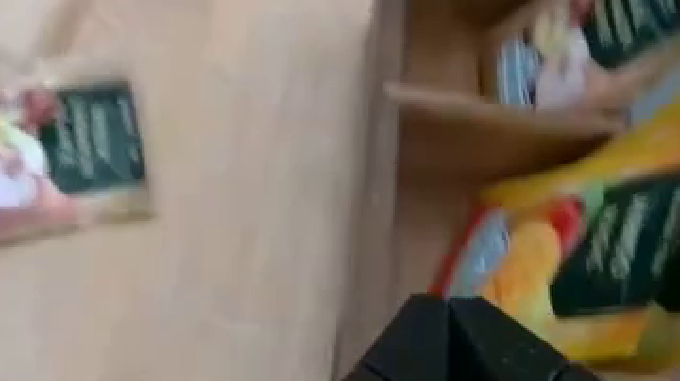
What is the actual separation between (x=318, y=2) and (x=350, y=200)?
0.324 ft

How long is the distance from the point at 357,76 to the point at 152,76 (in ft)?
0.253

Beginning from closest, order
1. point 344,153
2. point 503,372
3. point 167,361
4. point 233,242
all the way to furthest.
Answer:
point 503,372 → point 167,361 → point 233,242 → point 344,153

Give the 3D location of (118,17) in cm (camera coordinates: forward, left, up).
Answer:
(24.9, 8.6, 6.7)

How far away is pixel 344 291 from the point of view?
7.70 inches

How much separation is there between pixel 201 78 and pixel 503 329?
0.179 m

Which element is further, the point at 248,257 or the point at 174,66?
the point at 174,66

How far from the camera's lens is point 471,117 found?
0.581 ft

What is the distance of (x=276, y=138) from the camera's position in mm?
225

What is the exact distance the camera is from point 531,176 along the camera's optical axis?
7.47 inches

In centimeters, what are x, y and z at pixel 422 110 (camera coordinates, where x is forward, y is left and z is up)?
(17.6, -2.4, 2.3)

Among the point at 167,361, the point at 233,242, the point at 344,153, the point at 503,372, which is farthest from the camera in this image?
the point at 344,153

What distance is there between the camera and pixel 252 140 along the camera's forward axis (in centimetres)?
22.4

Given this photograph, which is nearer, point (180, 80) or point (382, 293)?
point (382, 293)

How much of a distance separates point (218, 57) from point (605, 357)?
178mm

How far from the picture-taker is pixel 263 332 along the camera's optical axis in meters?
0.186

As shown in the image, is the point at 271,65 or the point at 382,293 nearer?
the point at 382,293

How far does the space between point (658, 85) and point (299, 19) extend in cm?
14.5

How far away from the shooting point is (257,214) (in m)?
0.208

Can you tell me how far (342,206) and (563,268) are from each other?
0.285 ft

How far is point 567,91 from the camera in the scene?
0.189m

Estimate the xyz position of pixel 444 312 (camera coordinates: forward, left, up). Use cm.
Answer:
(9.4, -1.6, -1.9)

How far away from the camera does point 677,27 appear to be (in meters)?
0.164
